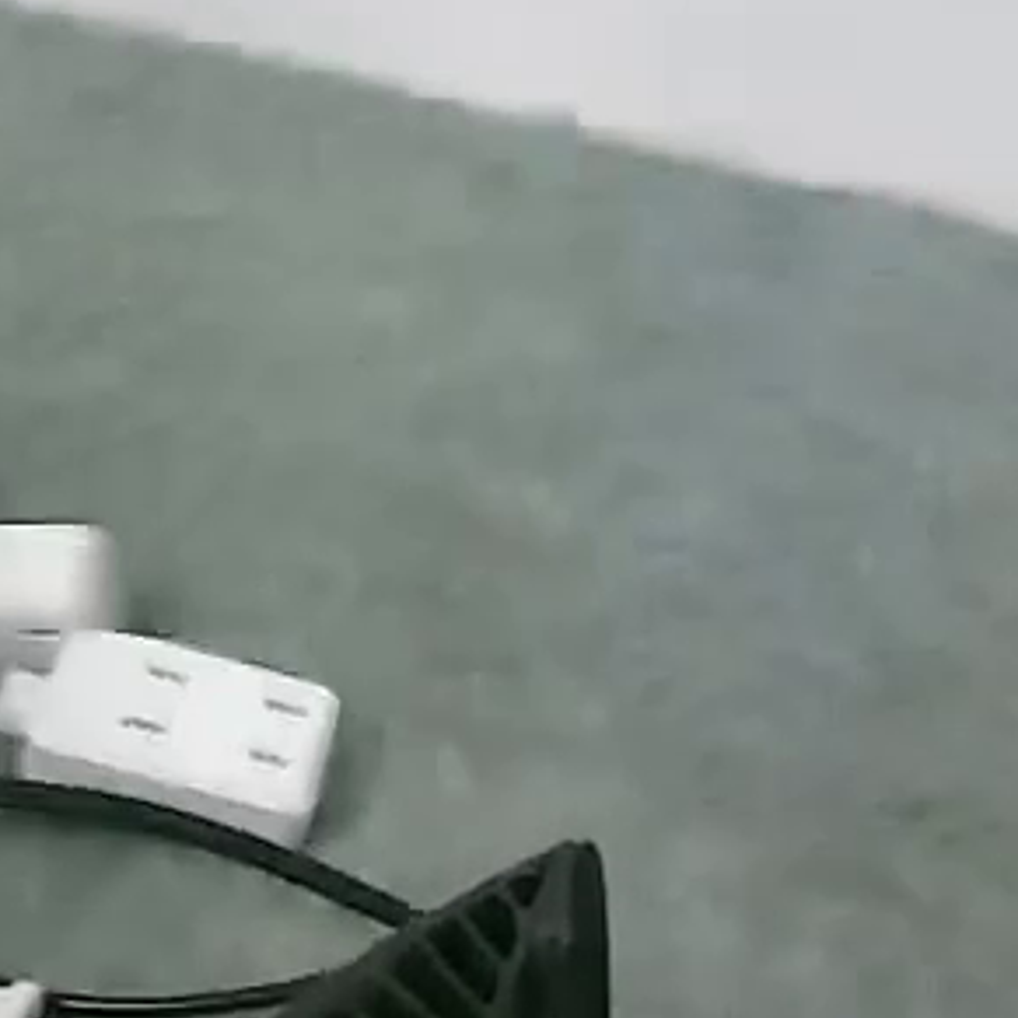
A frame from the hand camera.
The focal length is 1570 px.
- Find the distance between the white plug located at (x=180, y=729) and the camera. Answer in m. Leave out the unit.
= 0.291
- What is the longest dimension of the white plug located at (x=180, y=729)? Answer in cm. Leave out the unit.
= 6.3
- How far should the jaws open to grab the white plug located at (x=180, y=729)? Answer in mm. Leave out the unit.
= 30
